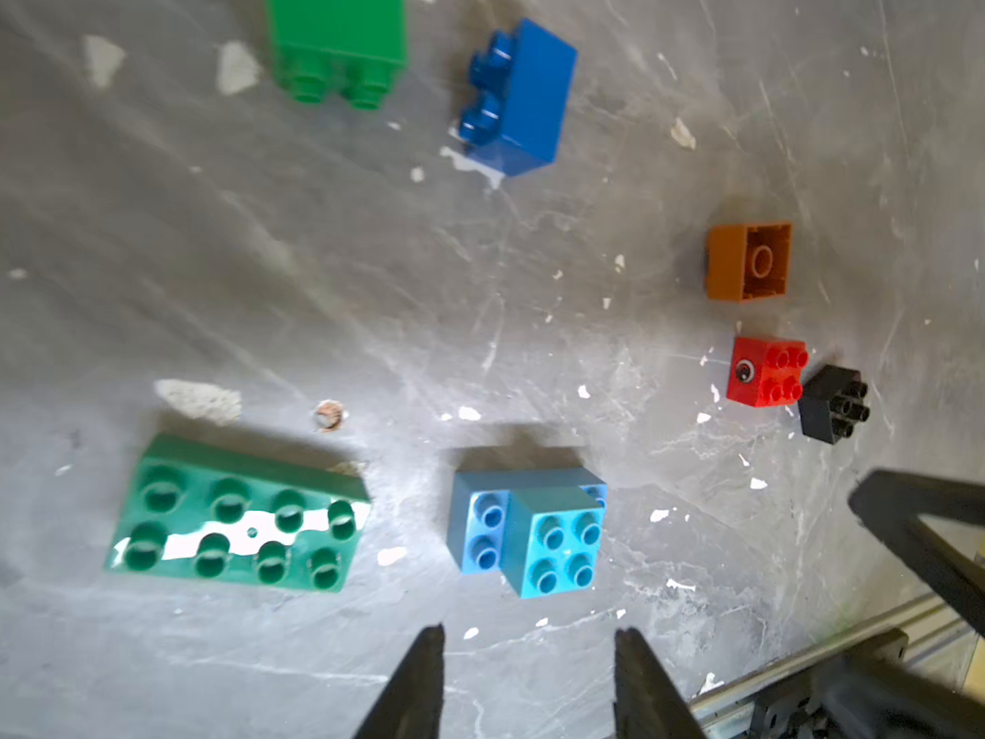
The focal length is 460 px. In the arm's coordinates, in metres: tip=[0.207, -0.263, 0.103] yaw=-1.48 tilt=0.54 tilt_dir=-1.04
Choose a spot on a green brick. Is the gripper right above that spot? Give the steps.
Green brick: at (226, 515)
Spot straight below the gripper: (404, 476)
Error right in the image ≈ -0.055 m
Error up in the image ≈ 0.009 m, after correcting for the viewing angle (in raw pixels, the point is below the landing spot)
Image right, in the arm's axes = (cos(yaw), sin(yaw)) = (cos(-1.48), sin(-1.48)) = (0.091, -0.996)
Image up, in the arm's axes = (-sin(yaw), cos(yaw)) = (0.996, 0.091)
Move = error right × image right + error up × image up = -0.055 × (0.091, -0.996) + 0.009 × (0.996, 0.091) = (0.004, 0.056) m
New position = tip + move = (0.207, -0.263) + (0.004, 0.056) = (0.211, -0.207) m
Length of the move = √(0.004² + 0.056²) = 0.056 m
Lined up (within 0.02 m)? 0.056 ≥ 0.02, so no
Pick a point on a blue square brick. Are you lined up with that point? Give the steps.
Blue square brick: at (521, 77)
Spot straight below the gripper: (404, 476)
Error right in the image ≈ 0.034 m
Error up in the image ≈ 0.122 m
Image right, in the arm's axes = (cos(yaw), sin(yaw)) = (cos(-1.48), sin(-1.48)) = (0.091, -0.996)
Image up, in the arm's axes = (-sin(yaw), cos(yaw)) = (0.996, 0.091)
Move = error right × image right + error up × image up = 0.034 × (0.091, -0.996) + 0.122 × (0.996, 0.091) = (0.125, -0.023) m
New position = tip + move = (0.207, -0.263) + (0.125, -0.023) = (0.332, -0.286) m
Length of the move = √(0.125² + (-0.023)²) = 0.127 m
Lined up (within 0.02 m)? 0.127 ≥ 0.02, so no
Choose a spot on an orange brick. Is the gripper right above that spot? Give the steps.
Orange brick: at (747, 250)
Spot straight below the gripper: (404, 476)
Error right in the image ≈ 0.157 m
Error up in the image ≈ 0.078 m
Image right, in the arm's axes = (cos(yaw), sin(yaw)) = (cos(-1.48), sin(-1.48)) = (0.091, -0.996)
Image up, in the arm's axes = (-sin(yaw), cos(yaw)) = (0.996, 0.091)
Move = error right × image right + error up × image up = 0.157 × (0.091, -0.996) + 0.078 × (0.996, 0.091) = (0.092, -0.149) m
New position = tip + move = (0.207, -0.263) + (0.092, -0.149) = (0.299, -0.412) m
Length of the move = √(0.092² + (-0.149)²) = 0.175 m
Lined up (within 0.02 m)? 0.175 ≥ 0.02, so no
